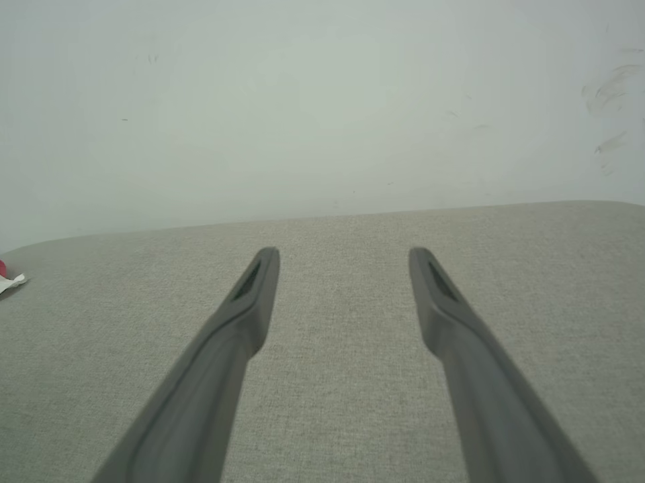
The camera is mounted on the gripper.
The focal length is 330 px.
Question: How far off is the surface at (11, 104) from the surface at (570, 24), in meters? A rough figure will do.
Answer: 1.01

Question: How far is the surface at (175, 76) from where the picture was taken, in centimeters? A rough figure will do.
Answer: 58

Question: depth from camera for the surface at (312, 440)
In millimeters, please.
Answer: 215

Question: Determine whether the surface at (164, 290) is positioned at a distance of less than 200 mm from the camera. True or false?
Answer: false

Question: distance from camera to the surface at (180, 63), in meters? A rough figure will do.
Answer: 0.56

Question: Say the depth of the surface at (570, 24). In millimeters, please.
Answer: 438

